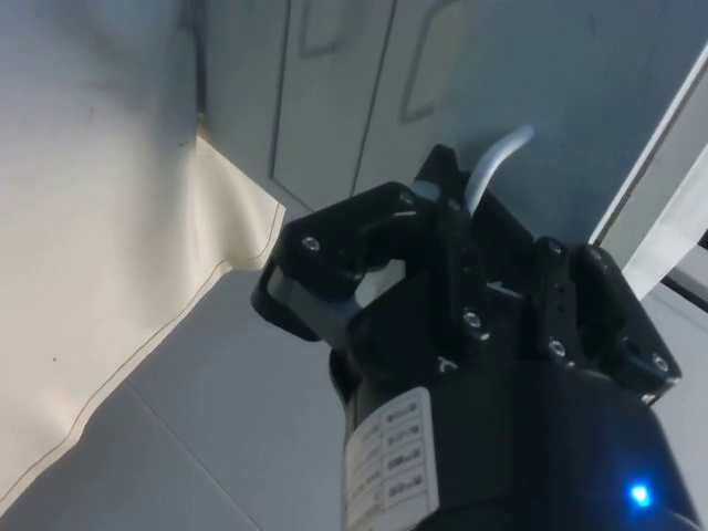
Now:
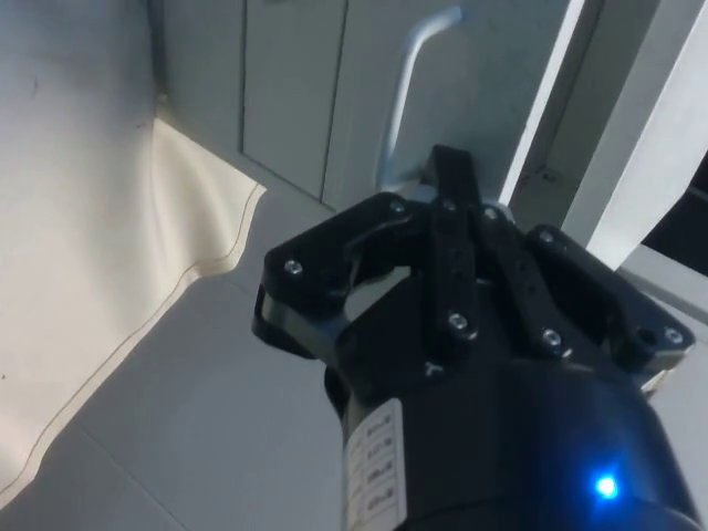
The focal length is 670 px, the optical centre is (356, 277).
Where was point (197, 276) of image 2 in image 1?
[230, 268]
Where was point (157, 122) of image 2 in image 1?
[198, 140]
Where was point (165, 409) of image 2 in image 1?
[197, 363]
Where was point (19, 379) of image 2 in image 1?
[66, 361]
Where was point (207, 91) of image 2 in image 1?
[244, 120]
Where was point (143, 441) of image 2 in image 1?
[175, 392]
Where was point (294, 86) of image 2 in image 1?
[323, 133]
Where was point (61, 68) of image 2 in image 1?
[111, 98]
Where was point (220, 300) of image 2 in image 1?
hidden
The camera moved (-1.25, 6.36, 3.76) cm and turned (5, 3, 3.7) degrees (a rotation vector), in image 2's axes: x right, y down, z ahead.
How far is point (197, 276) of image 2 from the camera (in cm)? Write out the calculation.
Same point in image 1: (230, 268)
Lens distortion: small
Without the rotation = (230, 268) rotated by (-5, -3, -3.7) degrees = (194, 336)
Shift in y = 336 − 276 = 60 px
Pixels from centre = 336 − 277 = 59 px
Depth = (focal length × move down − pixels from centre × move ahead) ÷ shift = (670 × 6.36 − 59 × 3.76) ÷ 60 = (4261.2 − 221.84) ÷ 60 = 4039.36 ÷ 60 = 67.3 cm
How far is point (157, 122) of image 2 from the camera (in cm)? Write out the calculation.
Same point in image 1: (198, 140)
Lens distortion: small
Without the rotation = (198, 140) rotated by (-5, -3, -3.7) degrees = (156, 210)
Shift in y = 210 − 122 = 88 px
Pixels from centre = 210 − 277 = -67 px
Depth = (focal length × move down − pixels from centre × move ahead) ÷ shift = (670 × 6.36 − (-67) × 3.76) ÷ 88 = (4261.2 − (-251.92)) ÷ 88 = 4513.12 ÷ 88 = 51.3 cm
